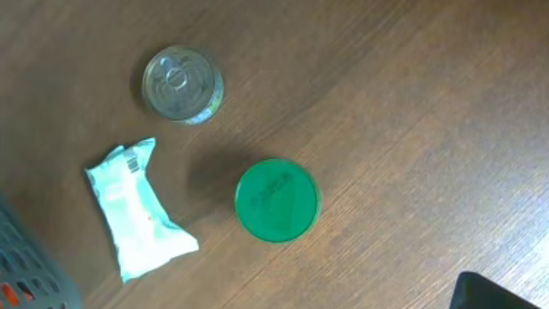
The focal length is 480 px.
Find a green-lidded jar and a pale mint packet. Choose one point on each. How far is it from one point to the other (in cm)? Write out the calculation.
Green-lidded jar: pixel (278, 197), depth ≈ 37.5 cm
Pale mint packet: pixel (150, 240), depth ≈ 45.2 cm
Gap across the image ≈ 12.2 cm
Depth gap = 45.2 - 37.5 = 7.7 cm
Straight-line distance = √(gap across the image² + depth gap²) = √(12.2² + 7.7²) = 14.4 cm
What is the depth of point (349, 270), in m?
0.431
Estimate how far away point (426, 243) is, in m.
0.418
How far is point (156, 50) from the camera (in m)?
0.511
